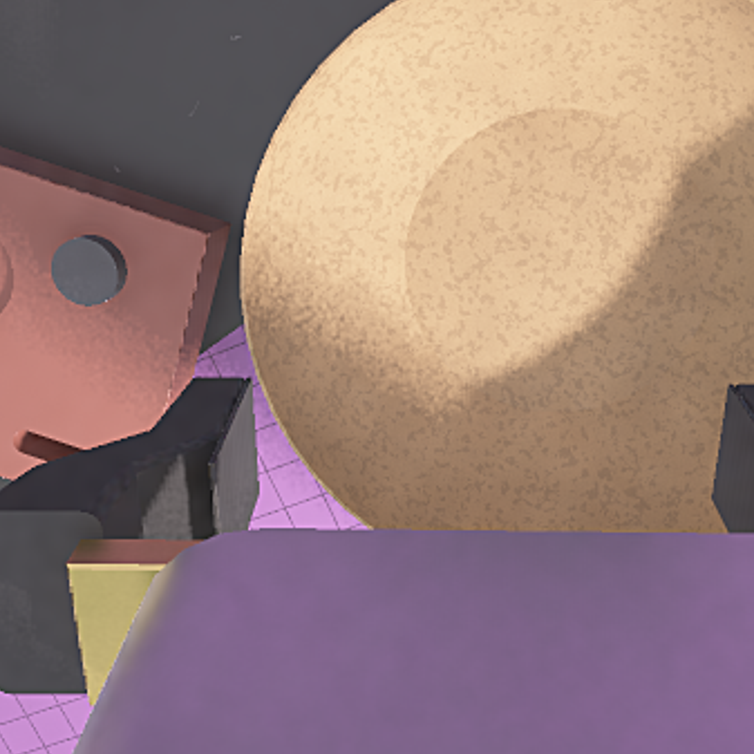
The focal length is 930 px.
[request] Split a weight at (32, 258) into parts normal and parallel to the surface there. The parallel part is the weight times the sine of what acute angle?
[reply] 0 deg
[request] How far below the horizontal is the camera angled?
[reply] 70 deg
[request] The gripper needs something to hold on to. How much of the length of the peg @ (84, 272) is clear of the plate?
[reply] 0.8 cm
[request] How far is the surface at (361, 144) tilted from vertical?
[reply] 48 deg
